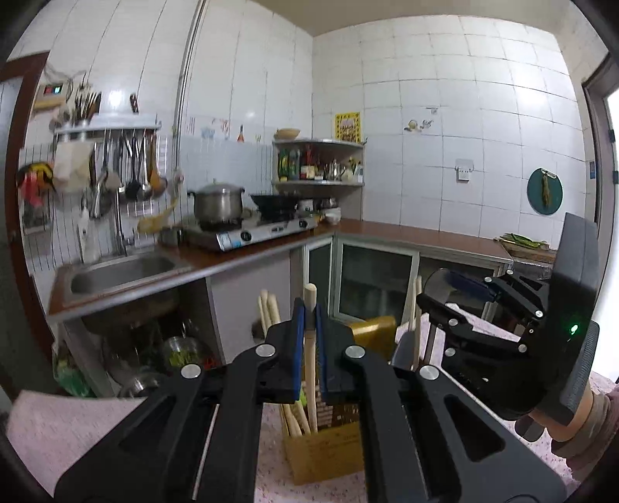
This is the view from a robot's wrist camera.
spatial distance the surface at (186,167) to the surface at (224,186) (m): 0.40
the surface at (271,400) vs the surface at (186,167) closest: surface at (271,400)
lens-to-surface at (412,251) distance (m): 1.25
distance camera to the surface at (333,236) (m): 1.52
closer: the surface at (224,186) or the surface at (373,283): surface at (224,186)
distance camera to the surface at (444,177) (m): 1.54
